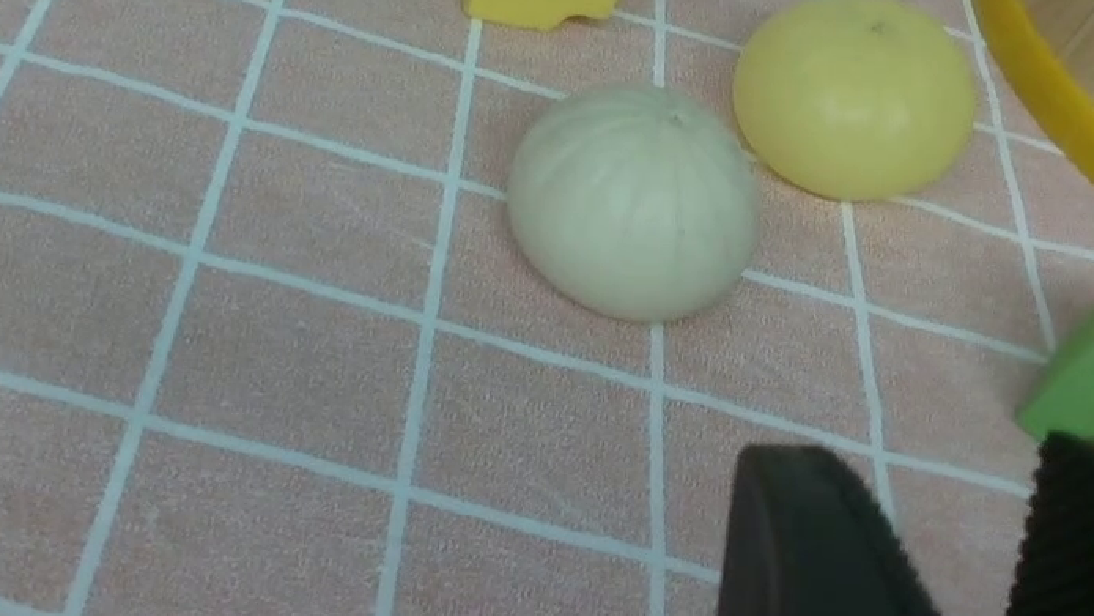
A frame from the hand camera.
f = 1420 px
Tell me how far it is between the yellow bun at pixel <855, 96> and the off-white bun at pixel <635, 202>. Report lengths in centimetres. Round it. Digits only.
8
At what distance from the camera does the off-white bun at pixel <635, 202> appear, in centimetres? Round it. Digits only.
28
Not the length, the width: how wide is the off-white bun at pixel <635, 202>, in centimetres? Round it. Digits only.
5
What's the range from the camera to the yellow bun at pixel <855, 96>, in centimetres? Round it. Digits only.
32
